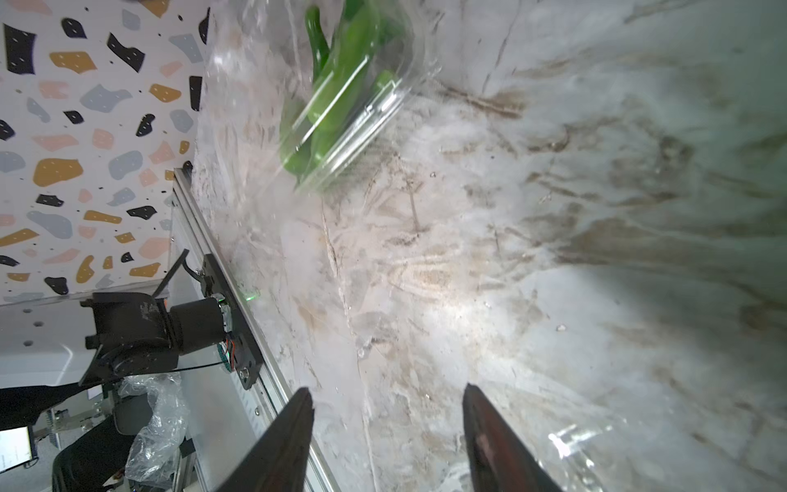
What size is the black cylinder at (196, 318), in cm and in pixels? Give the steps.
Real span ≈ 5.8 cm
Edges: (192, 302), (203, 347)
Span in the image = √((203 − 192)² + (347 − 302)²) = 46 px
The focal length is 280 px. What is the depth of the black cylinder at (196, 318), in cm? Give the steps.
Depth = focal length × real span / span in the image = 280 × 5.8 / 46 = 35.3 cm
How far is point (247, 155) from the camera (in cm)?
32.6
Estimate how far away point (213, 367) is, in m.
0.475
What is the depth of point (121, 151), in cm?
46.2
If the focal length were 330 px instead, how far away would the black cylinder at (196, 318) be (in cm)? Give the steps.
Depth = focal length × real span / span in the image = 330 × 5.8 / 46 = 41.6 cm
